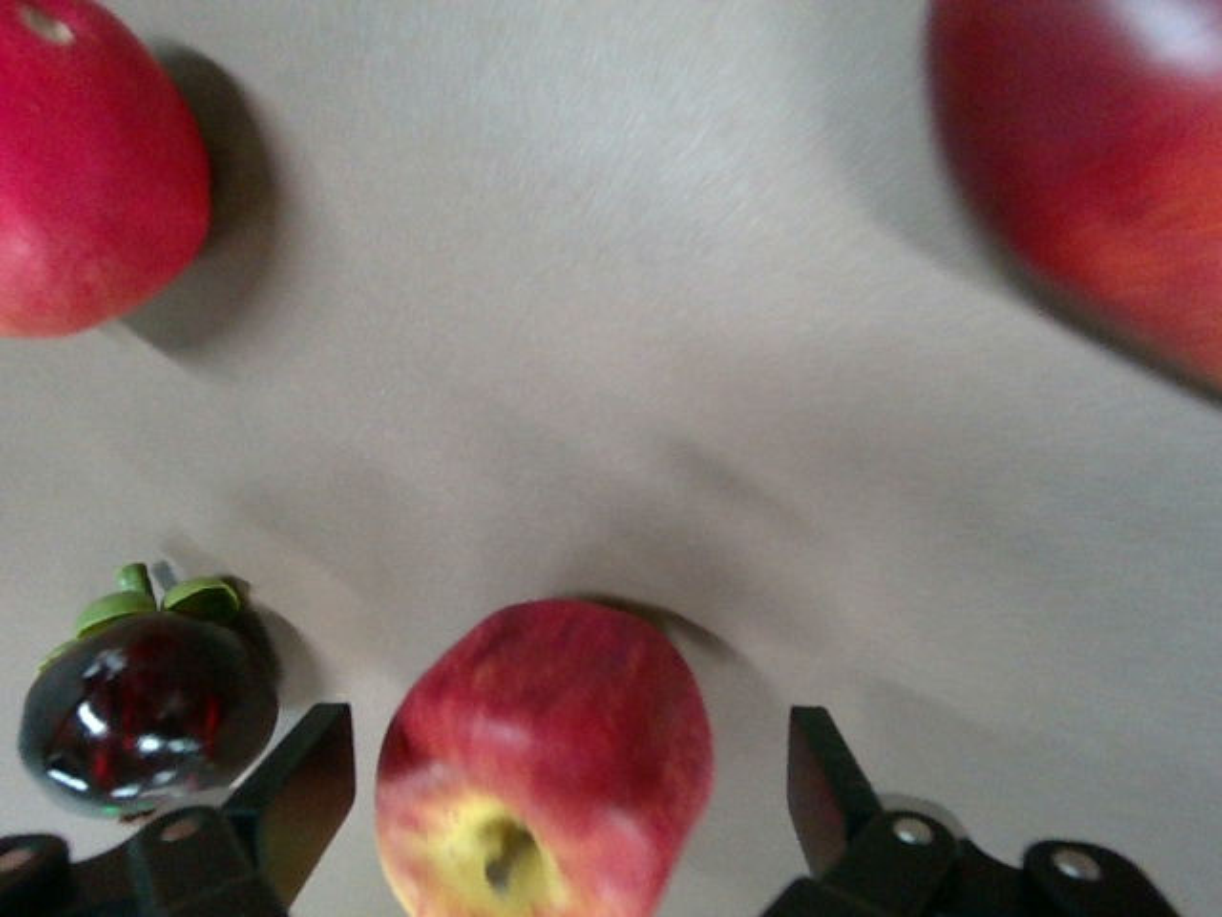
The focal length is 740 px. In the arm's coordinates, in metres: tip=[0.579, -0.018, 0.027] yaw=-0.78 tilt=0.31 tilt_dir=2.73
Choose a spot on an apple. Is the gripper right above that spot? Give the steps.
Apple: at (545, 755)
Going straight down, the gripper lands at: (570, 746)
Offset right in the picture ≈ 0.006 m (as if seen from straight overhead; perspective puts the point's pixel left of the landing spot)
Offset up in the picture ≈ 0.017 m
Picture right, in the arm's axes = (cos(yaw), sin(yaw)) = (cos(-0.78), sin(-0.78)) = (0.711, -0.703)
Picture up, in the arm's axes = (-sin(yaw), cos(yaw)) = (0.703, 0.711)
Move = offset right × picture right + offset up × picture up = 0.006 × (0.711, -0.703) + 0.017 × (0.703, 0.711) = (0.016, 0.008) m
Goal = tip + move = (0.579, -0.018) + (0.016, 0.008) = (0.595, -0.010) m
Length of the move = √(0.016² + 0.008²) = 0.018 m
Lined up (within 0.02 m)? 0.018 < 0.02, so yes
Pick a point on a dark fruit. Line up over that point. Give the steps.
Dark fruit: at (144, 703)
Going straight down, the gripper lands at: (570, 746)
Offset right in the picture ≈ -0.112 m
Offset up in the picture ≈ 0.000 m
Picture right, in the arm's axes = (cos(yaw), sin(yaw)) = (cos(-0.78), sin(-0.78)) = (0.711, -0.703)
Picture up, in the arm's axes = (-sin(yaw), cos(yaw)) = (0.703, 0.711)
Move = offset right × picture right + offset up × picture up = -0.112 × (0.711, -0.703) + 0.000 × (0.703, 0.711) = (-0.080, 0.079) m
Goal = tip + move = (0.579, -0.018) + (-0.080, 0.079) = (0.499, 0.061) m
Length of the move = √((-0.080)² + 0.079²) = 0.112 m
Already lined up (within 0.02 m)? 0.112 ≥ 0.02, so no
